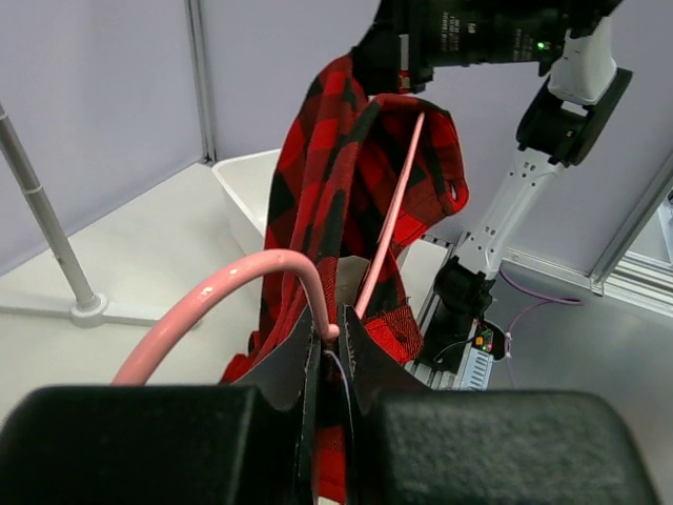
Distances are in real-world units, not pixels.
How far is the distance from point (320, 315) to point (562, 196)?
857mm

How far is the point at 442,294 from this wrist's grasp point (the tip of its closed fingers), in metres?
0.536

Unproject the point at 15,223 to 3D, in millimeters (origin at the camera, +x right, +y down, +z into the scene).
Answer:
(-602, -61, 755)

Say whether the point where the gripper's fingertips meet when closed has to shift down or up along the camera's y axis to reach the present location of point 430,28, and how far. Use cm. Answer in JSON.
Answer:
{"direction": "up", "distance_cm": 21.3}

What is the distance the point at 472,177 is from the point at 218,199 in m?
0.590

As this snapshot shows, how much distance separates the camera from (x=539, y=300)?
2.666 ft

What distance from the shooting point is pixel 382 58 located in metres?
0.379

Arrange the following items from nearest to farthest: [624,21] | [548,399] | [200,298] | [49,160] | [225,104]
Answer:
1. [548,399]
2. [200,298]
3. [624,21]
4. [49,160]
5. [225,104]

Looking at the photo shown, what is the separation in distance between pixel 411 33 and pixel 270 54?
26.88 inches

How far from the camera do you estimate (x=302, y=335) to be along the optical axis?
11.3 centimetres

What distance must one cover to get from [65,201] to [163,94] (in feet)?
1.097

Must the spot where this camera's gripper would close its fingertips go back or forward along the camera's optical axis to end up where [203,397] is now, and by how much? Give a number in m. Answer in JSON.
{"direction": "back", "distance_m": 0.109}

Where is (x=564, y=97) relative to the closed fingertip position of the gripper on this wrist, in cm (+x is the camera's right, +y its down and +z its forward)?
(29.4, -22.5, 37.5)

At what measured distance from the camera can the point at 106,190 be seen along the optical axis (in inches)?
35.92

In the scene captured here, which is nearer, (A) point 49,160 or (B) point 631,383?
(B) point 631,383

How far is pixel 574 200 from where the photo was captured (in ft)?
2.677

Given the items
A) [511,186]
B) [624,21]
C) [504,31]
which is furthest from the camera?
[624,21]

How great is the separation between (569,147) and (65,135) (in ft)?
2.867

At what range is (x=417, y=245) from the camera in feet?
3.002

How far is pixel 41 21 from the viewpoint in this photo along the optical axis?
68.1 centimetres

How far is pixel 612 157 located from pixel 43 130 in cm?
104.4

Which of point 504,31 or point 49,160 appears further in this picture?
point 49,160

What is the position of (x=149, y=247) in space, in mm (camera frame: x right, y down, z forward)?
(-385, -18, 835)

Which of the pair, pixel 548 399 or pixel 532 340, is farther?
pixel 532 340

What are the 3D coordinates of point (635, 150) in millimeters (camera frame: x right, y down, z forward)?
(531, -188, 724)

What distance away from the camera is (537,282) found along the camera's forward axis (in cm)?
85.4

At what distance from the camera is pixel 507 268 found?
0.880 meters
